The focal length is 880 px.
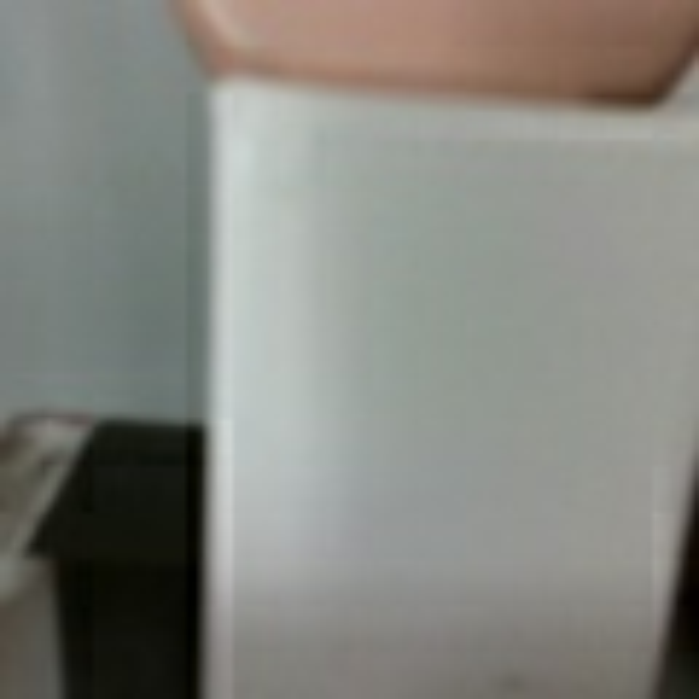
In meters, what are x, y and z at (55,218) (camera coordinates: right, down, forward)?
(-0.088, -0.044, 0.244)

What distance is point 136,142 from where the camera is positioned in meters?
0.239

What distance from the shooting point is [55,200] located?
0.243 metres

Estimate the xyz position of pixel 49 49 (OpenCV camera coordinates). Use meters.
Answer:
(-0.085, -0.085, 0.233)

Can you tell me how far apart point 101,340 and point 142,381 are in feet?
0.053

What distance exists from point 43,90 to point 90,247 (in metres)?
0.042

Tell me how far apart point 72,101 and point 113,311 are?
56 mm

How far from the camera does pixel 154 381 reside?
0.256 metres

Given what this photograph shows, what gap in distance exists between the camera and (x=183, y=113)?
0.237 metres

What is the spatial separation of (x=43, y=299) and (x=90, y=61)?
6.6 cm

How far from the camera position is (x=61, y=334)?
25.2cm

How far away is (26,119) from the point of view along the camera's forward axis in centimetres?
23.8

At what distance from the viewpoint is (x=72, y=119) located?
0.238 meters

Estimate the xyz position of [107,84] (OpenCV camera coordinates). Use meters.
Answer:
(-0.071, -0.077, 0.235)

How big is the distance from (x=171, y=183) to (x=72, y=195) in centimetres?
2.7

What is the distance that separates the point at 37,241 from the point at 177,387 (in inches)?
2.16

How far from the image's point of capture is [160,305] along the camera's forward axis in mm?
250

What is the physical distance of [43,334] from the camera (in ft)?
0.827
